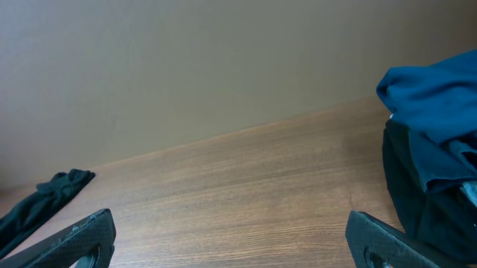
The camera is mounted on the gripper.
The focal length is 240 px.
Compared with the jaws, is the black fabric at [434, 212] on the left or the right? Right
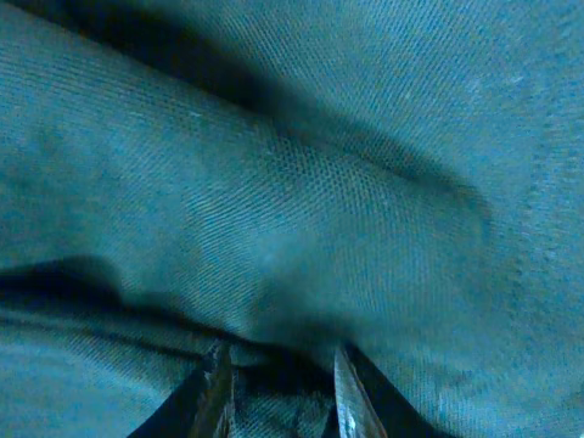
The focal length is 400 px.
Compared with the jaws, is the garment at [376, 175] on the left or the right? Right
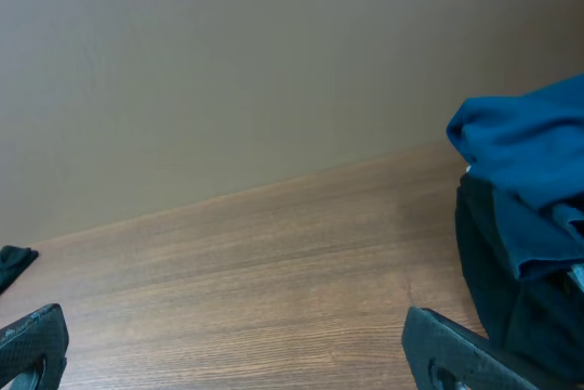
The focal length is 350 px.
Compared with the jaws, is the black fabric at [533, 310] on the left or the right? Right
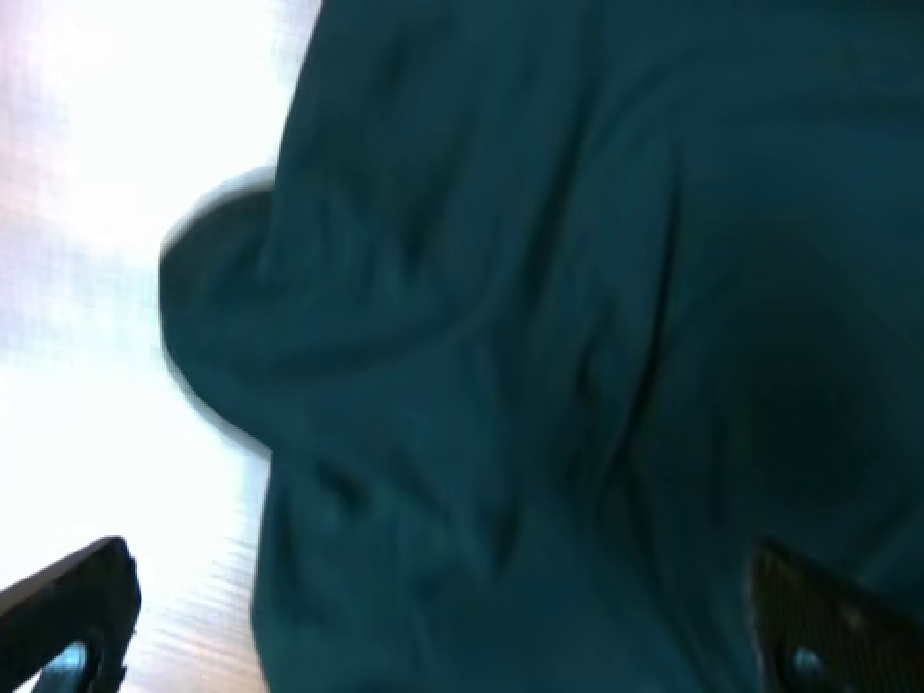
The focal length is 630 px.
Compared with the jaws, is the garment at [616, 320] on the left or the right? Right
